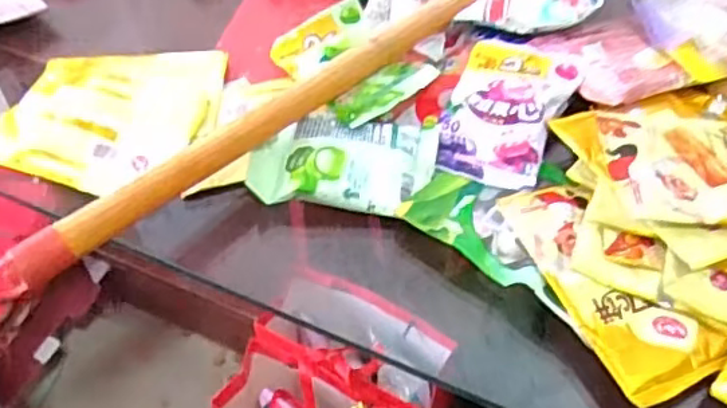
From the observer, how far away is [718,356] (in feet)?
1.427

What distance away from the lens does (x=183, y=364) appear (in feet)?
3.133

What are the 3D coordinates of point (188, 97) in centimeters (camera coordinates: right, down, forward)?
(-13.6, -8.3, 58.1)

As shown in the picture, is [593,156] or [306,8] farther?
[306,8]

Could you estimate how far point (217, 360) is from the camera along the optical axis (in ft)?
3.112

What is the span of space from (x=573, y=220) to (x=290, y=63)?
10.42 inches

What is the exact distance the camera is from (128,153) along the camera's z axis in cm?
55.1

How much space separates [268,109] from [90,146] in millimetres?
141

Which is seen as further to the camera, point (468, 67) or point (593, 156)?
point (468, 67)

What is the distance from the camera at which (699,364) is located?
43.4 cm

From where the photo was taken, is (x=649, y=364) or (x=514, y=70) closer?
(x=649, y=364)

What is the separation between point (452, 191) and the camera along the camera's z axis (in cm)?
52.8

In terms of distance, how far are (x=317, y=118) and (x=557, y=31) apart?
0.209m

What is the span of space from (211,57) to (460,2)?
213mm

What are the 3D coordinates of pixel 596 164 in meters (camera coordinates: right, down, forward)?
(0.157, -0.027, 0.503)

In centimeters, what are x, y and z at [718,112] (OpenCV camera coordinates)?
(26.8, -6.9, 56.4)

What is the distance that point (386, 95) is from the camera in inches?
22.46

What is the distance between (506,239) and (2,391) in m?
0.666

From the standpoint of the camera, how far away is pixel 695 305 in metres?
0.456

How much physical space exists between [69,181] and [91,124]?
5.3cm

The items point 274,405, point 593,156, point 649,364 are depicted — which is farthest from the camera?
point 274,405

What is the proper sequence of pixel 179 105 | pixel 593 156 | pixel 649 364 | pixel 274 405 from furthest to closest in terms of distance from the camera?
pixel 274 405 > pixel 179 105 > pixel 593 156 > pixel 649 364

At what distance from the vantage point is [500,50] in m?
0.599
